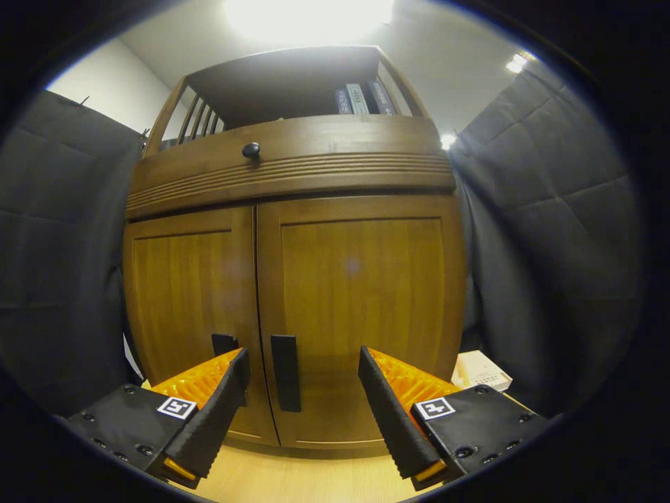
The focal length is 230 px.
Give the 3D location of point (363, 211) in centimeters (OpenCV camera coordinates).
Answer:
(3.7, -5.6, 27.4)

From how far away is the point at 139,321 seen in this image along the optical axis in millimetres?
269

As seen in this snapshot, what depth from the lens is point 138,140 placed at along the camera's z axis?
753 mm

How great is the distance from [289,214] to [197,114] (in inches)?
24.53

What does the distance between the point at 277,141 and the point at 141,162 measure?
11.80 inches

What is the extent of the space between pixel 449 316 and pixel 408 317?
61 mm

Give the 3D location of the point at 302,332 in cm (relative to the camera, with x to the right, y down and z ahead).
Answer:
(-4.0, 11.8, 26.9)

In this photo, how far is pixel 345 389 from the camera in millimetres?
264

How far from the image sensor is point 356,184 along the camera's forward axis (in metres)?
0.277

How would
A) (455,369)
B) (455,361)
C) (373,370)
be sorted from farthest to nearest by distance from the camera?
(455,369) → (455,361) → (373,370)

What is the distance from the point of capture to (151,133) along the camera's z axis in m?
0.321

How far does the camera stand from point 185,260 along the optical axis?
0.277 meters

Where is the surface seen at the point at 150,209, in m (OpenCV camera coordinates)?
(-0.306, -0.084, 0.277)

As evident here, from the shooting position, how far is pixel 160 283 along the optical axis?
0.274m

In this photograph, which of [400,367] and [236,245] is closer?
[400,367]

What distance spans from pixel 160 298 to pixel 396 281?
0.358 m

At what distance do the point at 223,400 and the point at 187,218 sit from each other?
11.71 inches

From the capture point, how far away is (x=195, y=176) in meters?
0.283

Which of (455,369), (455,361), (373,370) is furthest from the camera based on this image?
(455,369)

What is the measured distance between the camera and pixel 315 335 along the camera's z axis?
0.269m

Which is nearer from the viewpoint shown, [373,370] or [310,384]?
[373,370]

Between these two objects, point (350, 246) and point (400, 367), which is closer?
point (400, 367)

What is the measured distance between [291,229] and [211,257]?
0.400 feet
